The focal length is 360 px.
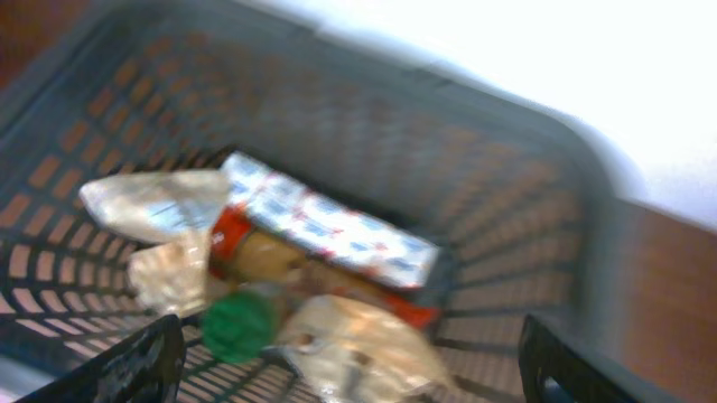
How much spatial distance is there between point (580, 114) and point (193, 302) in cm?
51.9

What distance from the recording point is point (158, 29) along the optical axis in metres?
0.323

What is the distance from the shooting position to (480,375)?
0.304 metres

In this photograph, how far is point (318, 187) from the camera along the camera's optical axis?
18.66 inches

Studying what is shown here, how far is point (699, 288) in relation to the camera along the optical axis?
0.543 meters

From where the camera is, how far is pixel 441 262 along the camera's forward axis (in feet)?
1.532

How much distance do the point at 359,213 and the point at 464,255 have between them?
0.137 metres

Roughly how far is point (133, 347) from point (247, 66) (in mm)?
318

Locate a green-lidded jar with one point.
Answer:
[239, 325]

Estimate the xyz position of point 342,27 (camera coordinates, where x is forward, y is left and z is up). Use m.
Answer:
(0.491, 0.018, 0.234)

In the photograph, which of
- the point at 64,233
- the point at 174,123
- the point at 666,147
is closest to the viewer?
the point at 64,233

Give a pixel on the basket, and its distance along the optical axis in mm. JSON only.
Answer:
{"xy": [505, 202], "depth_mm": 347}

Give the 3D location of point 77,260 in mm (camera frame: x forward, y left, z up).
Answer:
(339, 261, -57)

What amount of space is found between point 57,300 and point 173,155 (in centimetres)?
18.8

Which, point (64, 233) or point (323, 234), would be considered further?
point (323, 234)

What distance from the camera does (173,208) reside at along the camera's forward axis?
0.359 m

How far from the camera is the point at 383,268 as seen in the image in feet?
1.378

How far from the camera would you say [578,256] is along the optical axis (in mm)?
252

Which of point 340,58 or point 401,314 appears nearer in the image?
point 340,58

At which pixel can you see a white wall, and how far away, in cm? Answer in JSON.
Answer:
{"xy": [560, 56], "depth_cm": 40.2}
